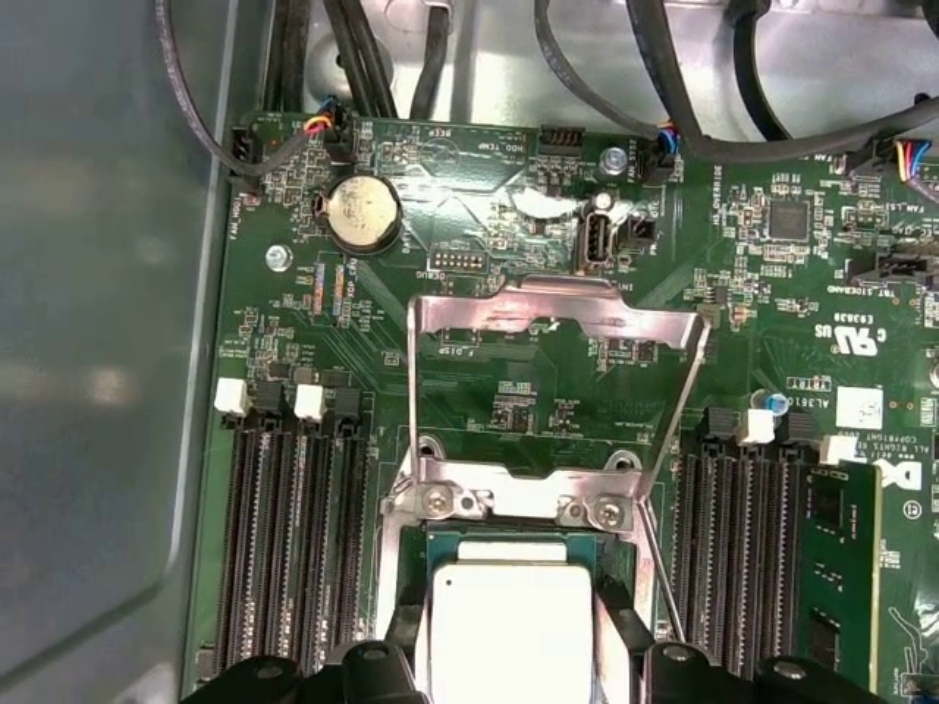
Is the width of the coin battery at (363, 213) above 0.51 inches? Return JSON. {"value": true}
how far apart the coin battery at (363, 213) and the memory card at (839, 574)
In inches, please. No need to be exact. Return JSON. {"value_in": 6}
